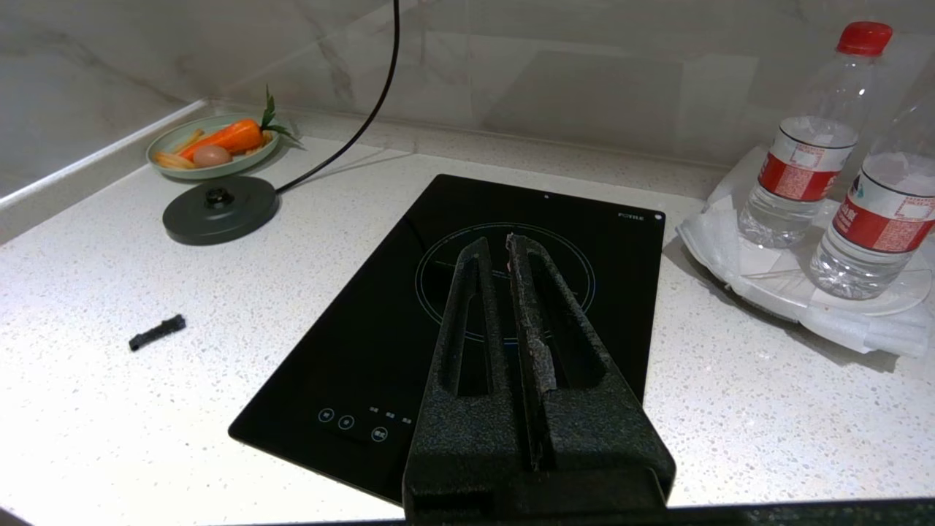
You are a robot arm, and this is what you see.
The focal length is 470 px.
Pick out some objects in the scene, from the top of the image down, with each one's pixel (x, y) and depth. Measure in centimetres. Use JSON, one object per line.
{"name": "orange carrot", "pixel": [244, 134], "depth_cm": 71.3}
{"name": "green plate", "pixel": [169, 140], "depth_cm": 74.8}
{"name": "clear plastic water bottle", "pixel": [810, 147], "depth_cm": 42.4}
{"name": "brown egg", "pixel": [208, 155], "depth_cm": 68.2}
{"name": "clear plastic water bottle", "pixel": [887, 212], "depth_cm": 37.5}
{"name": "white plastic bag", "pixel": [774, 280], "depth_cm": 45.1}
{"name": "small black plastic part", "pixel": [177, 323], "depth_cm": 48.0}
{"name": "black induction cooktop", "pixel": [343, 405], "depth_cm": 39.6}

